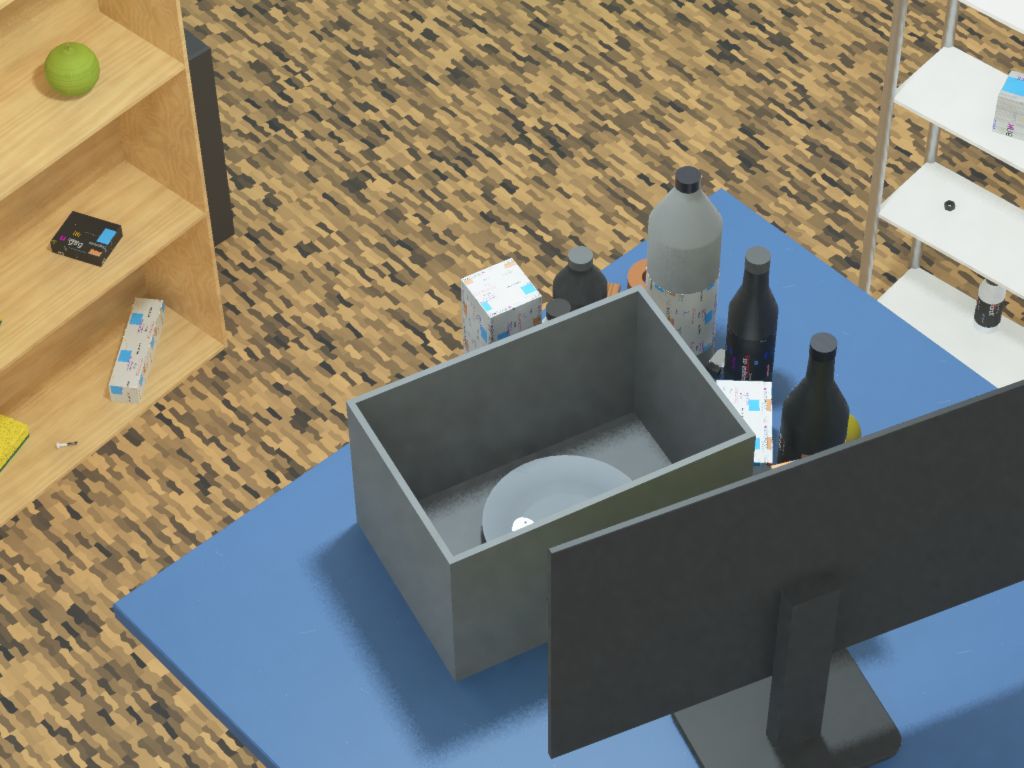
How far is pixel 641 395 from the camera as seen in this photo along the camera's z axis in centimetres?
318.6

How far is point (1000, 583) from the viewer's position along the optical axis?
289.4cm

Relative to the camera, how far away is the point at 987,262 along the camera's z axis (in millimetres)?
4122

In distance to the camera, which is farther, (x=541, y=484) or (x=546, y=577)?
(x=541, y=484)

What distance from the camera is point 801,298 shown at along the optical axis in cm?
335.7

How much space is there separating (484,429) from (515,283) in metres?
0.176

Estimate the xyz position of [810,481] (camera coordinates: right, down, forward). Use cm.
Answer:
(29.4, 9.6, 259.3)

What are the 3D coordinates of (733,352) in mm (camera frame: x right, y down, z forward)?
(268, -38, 3187)

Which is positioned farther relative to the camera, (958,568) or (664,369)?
(664,369)

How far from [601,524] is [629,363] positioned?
0.319 meters

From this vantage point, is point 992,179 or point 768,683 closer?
point 768,683

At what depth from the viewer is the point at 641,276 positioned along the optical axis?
335.9cm

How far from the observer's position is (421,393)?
3.005 meters

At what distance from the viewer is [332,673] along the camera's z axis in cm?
298.6

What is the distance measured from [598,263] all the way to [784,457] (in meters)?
1.496

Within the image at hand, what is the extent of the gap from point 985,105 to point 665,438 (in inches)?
43.30

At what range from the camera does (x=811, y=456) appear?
2.573 meters

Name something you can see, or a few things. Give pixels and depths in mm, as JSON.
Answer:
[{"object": "bottle", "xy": [686, 261], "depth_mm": 3110}]
